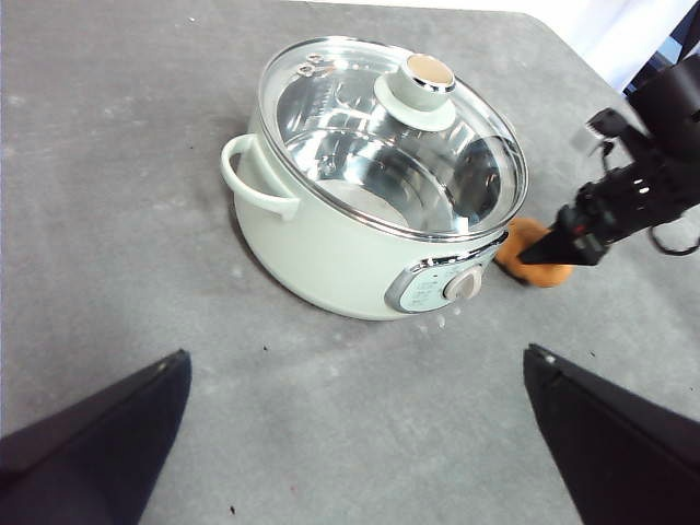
To retreat from the orange-brown potato, should a gripper at the image's centre head left or right in the picture? left
Sorting the image centre and the orange-brown potato by x ascending, which comes first, the centre or the object? the centre
